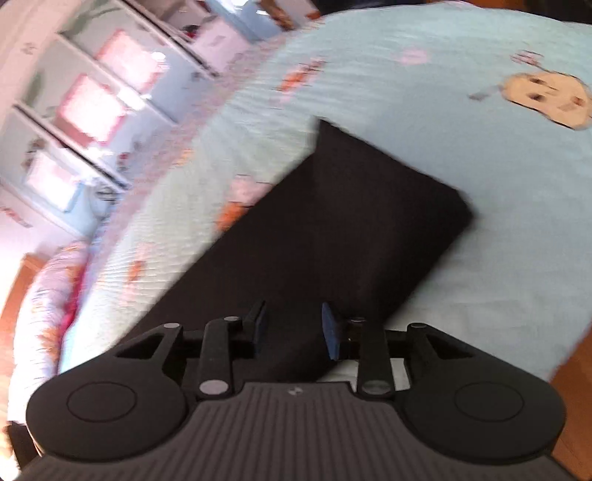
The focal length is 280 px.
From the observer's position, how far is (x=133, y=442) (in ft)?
0.117

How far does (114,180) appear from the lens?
2.069m

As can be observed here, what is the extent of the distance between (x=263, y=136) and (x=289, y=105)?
6.9cm

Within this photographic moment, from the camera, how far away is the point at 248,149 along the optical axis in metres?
0.423

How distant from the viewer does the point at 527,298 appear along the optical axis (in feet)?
0.349

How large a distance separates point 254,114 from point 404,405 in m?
0.549

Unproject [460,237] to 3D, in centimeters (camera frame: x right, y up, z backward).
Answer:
(9.9, 0.4, -14.8)

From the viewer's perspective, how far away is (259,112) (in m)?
0.491

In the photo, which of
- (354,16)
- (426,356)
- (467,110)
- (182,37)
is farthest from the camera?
(182,37)

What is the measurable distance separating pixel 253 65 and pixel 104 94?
1.740 meters

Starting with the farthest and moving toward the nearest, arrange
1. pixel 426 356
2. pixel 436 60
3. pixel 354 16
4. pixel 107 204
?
pixel 107 204 → pixel 354 16 → pixel 436 60 → pixel 426 356

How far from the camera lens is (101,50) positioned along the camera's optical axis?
4.531 feet

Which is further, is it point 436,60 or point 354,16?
point 354,16

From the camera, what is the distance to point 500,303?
116 millimetres

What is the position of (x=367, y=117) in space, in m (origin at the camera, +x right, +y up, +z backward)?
(0.074, 0.135, -0.265)

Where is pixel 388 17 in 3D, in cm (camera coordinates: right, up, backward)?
(16.9, 42.5, -36.8)

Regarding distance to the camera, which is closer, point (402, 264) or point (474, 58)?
point (402, 264)

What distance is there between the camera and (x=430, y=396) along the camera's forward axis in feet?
0.167

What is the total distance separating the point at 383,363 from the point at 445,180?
15.4 cm

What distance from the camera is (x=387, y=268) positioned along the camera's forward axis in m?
0.136

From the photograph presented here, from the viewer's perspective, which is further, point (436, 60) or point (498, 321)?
point (436, 60)

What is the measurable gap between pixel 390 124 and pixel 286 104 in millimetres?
251

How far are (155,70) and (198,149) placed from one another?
182.5cm
